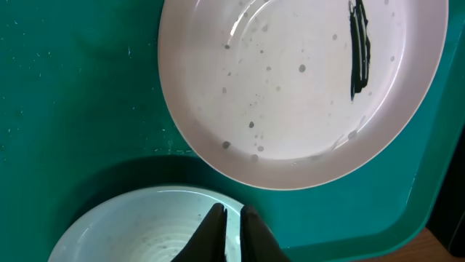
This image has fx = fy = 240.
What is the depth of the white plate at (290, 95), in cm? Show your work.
Physical span ≈ 18.3 cm
Edge pixels: (163, 94), (425, 94)
Apparent span = 425 - 163 = 262 px
Distance from the camera = focal length * physical span / apparent span = 240 * 18.3 / 262 = 16.8 cm
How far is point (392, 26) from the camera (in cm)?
16.3
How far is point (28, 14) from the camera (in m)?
0.132
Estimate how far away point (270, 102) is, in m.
0.169
